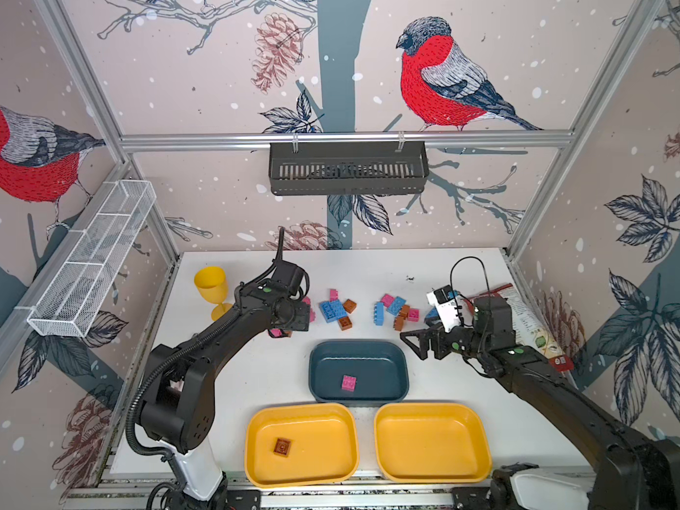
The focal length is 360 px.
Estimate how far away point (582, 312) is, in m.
0.949
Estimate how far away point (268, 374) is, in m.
0.951
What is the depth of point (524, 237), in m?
1.224
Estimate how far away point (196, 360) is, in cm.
49.3
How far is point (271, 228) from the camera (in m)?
1.227
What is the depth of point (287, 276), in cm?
73.2
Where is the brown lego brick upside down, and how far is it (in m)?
(281, 446), 0.812 m
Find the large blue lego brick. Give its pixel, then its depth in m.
(332, 310), 1.072 m
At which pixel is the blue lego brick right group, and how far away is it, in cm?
(398, 302), 110.6 cm
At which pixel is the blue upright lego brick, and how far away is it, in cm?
(379, 312), 106.2 cm
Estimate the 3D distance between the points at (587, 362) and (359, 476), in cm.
65.9
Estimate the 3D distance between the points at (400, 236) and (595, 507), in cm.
92.0
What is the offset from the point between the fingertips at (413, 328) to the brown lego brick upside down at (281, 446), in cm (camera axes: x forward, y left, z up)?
-3.2, 30.8, -26.5
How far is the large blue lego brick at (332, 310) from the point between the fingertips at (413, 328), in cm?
29.6
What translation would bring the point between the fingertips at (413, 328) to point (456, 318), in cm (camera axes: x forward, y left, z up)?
-9.6, -6.5, 3.4
